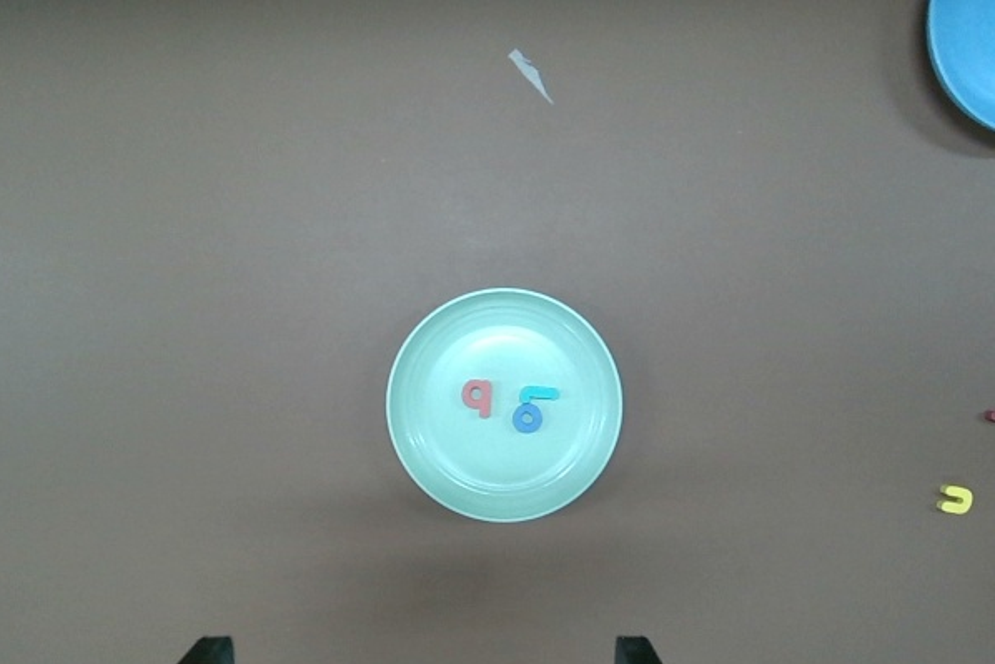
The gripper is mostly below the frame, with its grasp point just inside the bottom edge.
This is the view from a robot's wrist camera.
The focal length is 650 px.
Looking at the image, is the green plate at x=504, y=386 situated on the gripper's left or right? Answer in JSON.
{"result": "right"}
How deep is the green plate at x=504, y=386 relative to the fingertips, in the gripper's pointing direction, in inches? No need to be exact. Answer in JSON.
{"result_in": 16}
